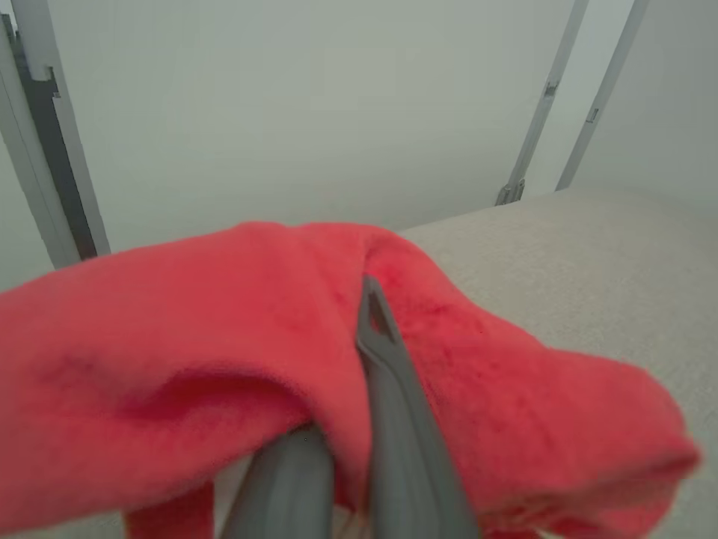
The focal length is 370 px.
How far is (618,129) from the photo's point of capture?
830mm

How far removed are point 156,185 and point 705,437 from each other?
65.7cm

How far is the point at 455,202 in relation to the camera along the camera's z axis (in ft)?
3.305

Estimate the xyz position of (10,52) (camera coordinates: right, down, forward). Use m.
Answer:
(-0.374, -0.233, 0.363)

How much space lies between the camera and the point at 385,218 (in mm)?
868

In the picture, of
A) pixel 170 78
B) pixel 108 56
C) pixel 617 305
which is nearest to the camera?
pixel 617 305

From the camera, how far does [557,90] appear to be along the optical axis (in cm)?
91.9

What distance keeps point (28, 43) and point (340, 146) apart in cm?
44.9

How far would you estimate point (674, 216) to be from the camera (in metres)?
0.601

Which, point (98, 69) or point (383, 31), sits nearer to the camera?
point (98, 69)

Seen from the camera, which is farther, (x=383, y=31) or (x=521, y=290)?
(x=383, y=31)

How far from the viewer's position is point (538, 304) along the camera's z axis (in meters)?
0.356

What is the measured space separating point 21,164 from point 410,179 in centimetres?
68.3

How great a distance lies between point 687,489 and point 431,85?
0.721m

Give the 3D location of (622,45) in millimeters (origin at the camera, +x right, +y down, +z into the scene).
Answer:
(575, -489, 768)

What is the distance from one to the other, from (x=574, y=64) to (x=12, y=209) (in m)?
1.128

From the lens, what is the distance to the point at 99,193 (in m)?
0.487

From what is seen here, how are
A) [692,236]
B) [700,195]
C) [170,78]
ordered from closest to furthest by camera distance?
[170,78], [692,236], [700,195]

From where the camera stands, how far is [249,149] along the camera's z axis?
58.0 centimetres

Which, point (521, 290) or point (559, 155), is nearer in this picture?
point (521, 290)

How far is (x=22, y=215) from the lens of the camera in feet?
1.455

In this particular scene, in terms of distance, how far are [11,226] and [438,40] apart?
738 mm

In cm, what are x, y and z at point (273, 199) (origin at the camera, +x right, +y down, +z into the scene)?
(-15.6, -12.7, 66.0)
